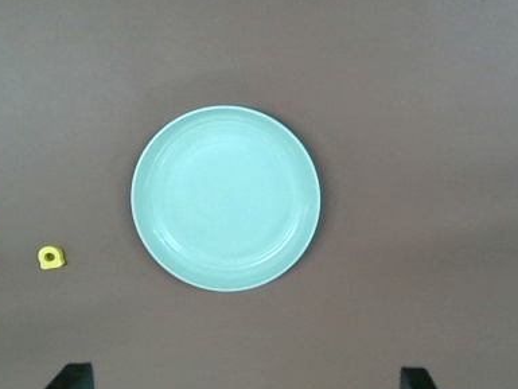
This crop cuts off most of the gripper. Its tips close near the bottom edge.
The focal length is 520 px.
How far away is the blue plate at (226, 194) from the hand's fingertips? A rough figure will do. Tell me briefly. Approximately 0.41m.
